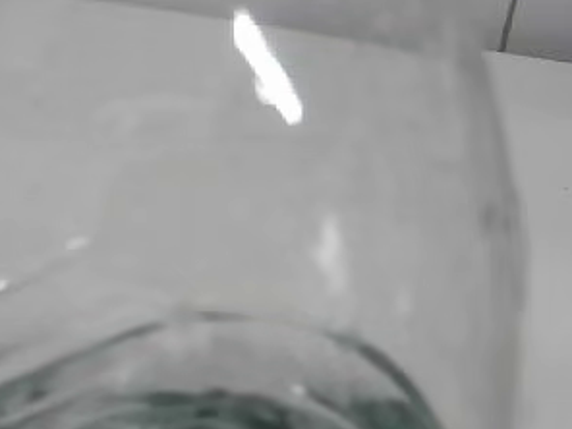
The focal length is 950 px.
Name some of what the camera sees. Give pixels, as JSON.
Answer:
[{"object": "bottle", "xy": [196, 399]}]

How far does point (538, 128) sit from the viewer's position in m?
0.542

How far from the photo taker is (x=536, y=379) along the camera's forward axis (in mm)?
310

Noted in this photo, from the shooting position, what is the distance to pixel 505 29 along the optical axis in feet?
2.290

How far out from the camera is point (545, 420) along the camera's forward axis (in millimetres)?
291
